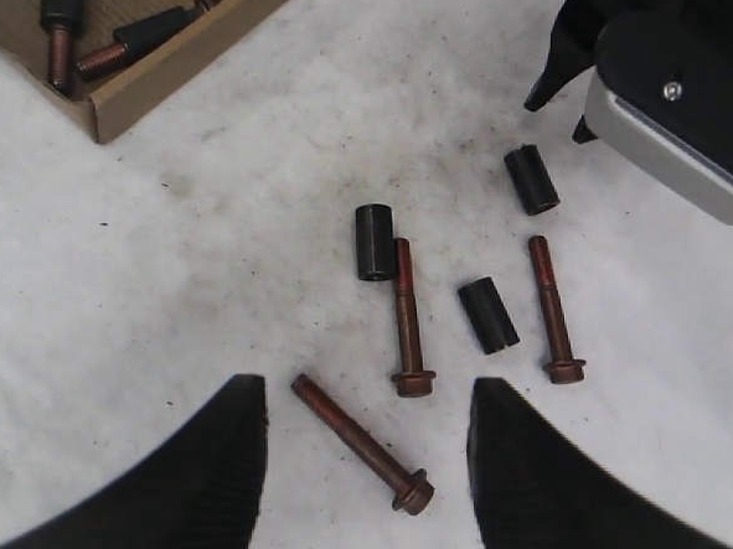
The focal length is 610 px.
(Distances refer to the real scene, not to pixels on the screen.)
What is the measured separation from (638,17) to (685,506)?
23.9 centimetres

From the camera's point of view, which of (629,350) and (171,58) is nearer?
(171,58)

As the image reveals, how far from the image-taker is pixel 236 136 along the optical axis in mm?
287

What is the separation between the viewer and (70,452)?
23.7 cm

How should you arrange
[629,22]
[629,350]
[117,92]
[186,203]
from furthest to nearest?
[629,350] → [186,203] → [117,92] → [629,22]

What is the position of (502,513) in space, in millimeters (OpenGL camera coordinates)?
(22, -38, -100)

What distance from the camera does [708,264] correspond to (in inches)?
13.56

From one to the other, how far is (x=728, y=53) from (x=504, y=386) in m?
0.120

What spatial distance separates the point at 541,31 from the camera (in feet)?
1.167

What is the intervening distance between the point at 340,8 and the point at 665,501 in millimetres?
295

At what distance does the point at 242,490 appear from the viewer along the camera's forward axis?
10.2cm

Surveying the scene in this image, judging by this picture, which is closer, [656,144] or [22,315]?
[656,144]

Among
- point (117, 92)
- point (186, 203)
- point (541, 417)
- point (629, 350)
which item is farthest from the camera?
point (629, 350)

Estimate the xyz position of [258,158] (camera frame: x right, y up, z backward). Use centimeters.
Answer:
(-5.1, 5.5, -28.8)

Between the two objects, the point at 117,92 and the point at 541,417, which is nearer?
the point at 541,417

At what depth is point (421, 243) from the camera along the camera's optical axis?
300 millimetres

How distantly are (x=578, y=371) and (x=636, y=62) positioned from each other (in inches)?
6.39

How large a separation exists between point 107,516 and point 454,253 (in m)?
0.247

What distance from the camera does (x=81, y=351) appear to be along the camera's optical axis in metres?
0.247

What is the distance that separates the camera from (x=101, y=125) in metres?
0.249

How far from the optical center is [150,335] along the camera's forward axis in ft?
0.838

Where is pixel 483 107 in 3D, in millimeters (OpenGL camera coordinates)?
(63, 91, -331)
